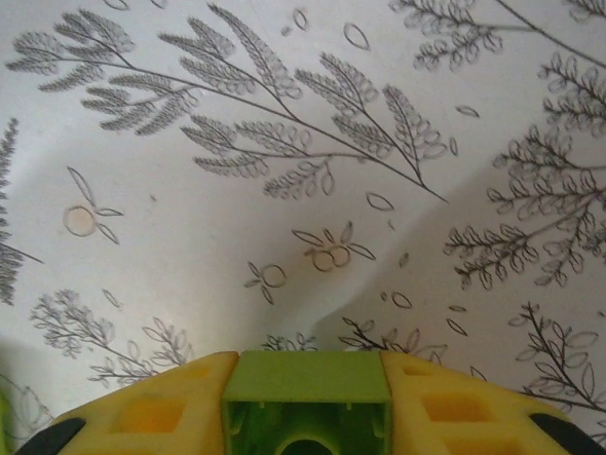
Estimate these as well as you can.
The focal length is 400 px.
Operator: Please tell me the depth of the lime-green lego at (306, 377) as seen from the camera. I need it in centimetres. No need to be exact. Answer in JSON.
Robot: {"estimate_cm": 8}
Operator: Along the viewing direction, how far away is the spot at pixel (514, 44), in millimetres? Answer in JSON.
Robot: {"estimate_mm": 83}
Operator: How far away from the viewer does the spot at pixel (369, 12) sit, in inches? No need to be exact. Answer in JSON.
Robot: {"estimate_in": 3}
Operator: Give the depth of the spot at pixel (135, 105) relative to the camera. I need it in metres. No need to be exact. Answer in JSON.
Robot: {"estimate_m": 0.10}
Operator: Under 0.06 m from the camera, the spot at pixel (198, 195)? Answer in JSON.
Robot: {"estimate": false}
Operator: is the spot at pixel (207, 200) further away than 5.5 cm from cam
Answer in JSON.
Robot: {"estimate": true}
